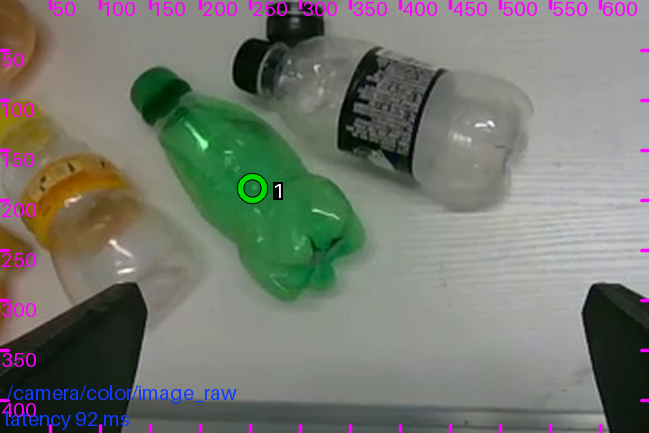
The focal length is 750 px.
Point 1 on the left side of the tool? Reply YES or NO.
YES
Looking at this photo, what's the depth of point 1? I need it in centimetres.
~35.7 centimeters
